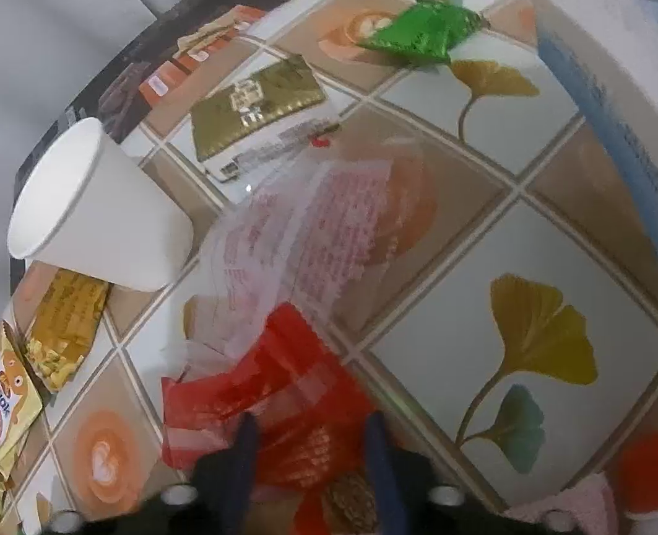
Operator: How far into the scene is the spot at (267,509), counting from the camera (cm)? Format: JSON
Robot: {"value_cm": 12.8}
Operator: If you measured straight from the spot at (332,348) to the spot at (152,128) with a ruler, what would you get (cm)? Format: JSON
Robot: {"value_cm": 21.5}
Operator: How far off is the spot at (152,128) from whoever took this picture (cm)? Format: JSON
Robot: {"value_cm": 24.8}
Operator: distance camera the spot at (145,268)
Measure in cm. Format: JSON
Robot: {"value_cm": 17.7}
